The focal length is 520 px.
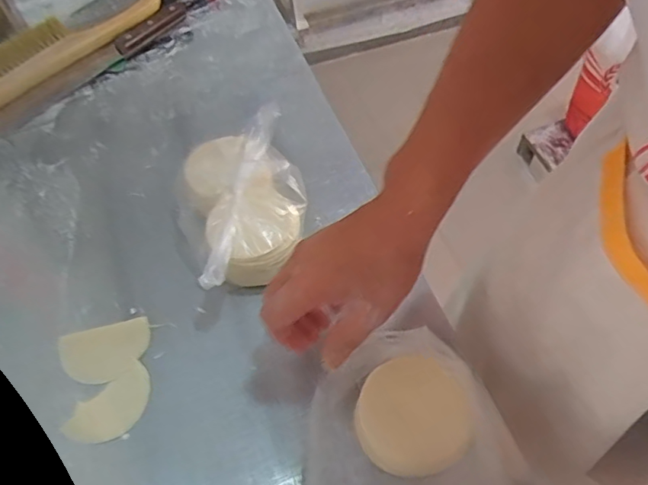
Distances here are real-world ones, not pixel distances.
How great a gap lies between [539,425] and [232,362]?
0.307 meters

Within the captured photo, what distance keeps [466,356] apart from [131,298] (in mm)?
403

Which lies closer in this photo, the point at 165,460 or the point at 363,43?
the point at 165,460

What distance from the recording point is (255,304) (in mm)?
533

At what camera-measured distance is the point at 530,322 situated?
0.469 metres

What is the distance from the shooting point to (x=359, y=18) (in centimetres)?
240.8

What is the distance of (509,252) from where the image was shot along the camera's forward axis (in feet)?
1.613

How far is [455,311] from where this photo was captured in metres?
0.653

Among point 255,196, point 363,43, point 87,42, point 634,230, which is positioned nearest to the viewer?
point 634,230

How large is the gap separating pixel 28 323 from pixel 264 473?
0.288 metres

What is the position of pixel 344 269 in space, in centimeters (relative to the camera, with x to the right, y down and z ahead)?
(1.4, 1.8, 35.8)

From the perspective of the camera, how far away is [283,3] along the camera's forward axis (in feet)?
7.001

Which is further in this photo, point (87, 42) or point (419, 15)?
point (419, 15)

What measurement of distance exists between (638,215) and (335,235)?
7.40 inches

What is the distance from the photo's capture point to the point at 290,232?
0.520m

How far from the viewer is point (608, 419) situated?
1.238ft

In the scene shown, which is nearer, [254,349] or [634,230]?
[634,230]

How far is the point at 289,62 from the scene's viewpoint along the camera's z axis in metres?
0.759

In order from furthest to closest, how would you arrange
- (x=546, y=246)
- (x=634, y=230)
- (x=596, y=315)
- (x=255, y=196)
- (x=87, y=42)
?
(x=87, y=42) > (x=255, y=196) > (x=546, y=246) > (x=596, y=315) > (x=634, y=230)

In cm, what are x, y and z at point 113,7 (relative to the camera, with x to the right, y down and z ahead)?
(-33.4, -37.3, 83.3)

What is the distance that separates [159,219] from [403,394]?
335 millimetres

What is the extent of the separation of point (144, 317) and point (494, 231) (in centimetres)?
36.3

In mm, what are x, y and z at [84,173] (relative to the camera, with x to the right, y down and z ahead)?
(-293, -85, 639)
